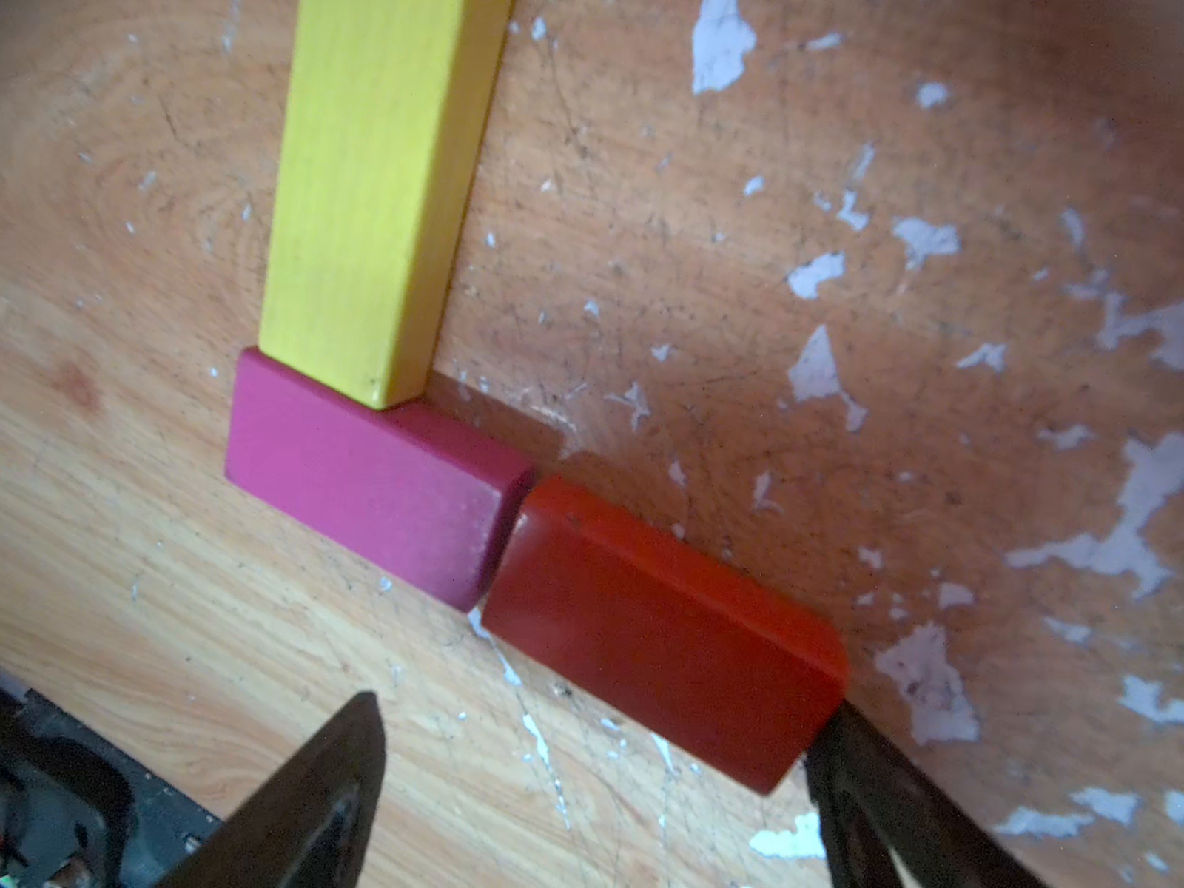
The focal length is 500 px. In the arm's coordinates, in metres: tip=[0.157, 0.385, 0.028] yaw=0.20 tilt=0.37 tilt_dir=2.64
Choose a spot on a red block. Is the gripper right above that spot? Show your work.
Red block: pixel (658, 638)
Spot straight below the gripper: (614, 668)
Error right in the image ≈ 0.011 m
Error up in the image ≈ 0.020 m
Image right, in the arm's axes = (cos(yaw), sin(yaw)) = (cos(0.20), sin(0.20)) = (0.980, 0.199)
Image up, in the arm's axes = (-sin(yaw), cos(yaw)) = (-0.199, 0.980)
Move = error right × image right + error up × image up = 0.011 × (0.980, 0.199) + 0.020 × (-0.199, 0.980) = (0.007, 0.022) m
Goal = tip + move = (0.157, 0.385) + (0.007, 0.022) = (0.164, 0.407) m
Distance to move = √(0.007² + 0.022²) = 0.023 m
Lined up (within 0.02 m)? 0.023 ≥ 0.02, so no
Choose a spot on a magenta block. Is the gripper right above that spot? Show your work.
Magenta block: pixel (366, 493)
Spot straight below the gripper: (614, 668)
Error right in the image ≈ -0.046 m
Error up in the image ≈ 0.038 m
Image right, in the arm's axes = (cos(yaw), sin(yaw)) = (cos(0.20), sin(0.20)) = (0.980, 0.199)
Image up, in the arm's axes = (-sin(yaw), cos(yaw)) = (-0.199, 0.980)
Move = error right × image right + error up × image up = -0.046 × (0.980, 0.199) + 0.038 × (-0.199, 0.980) = (-0.053, 0.028) m
Goal = tip + move = (0.157, 0.385) + (-0.053, 0.028) = (0.104, 0.413) m
Distance to move = √((-0.053)² + 0.028²) = 0.060 m
Lined up (within 0.02 m)? 0.060 ≥ 0.02, so no
